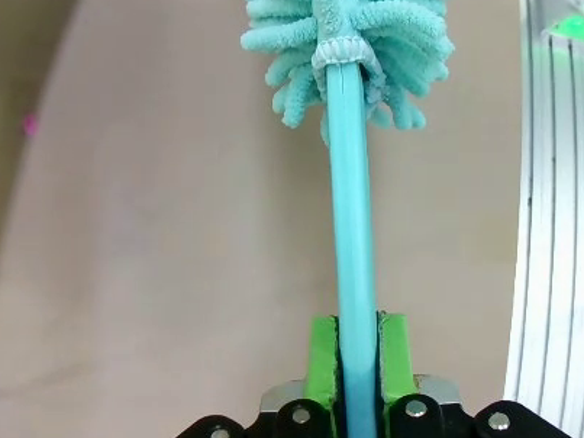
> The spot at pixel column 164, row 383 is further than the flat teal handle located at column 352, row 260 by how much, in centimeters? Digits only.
23.8
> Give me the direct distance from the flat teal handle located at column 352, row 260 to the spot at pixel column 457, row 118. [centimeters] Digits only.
32.5
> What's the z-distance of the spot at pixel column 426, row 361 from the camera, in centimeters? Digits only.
37.3
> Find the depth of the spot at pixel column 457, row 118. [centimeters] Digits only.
41.6
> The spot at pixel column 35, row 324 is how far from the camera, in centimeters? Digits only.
37.3
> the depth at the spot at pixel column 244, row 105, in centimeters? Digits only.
41.4
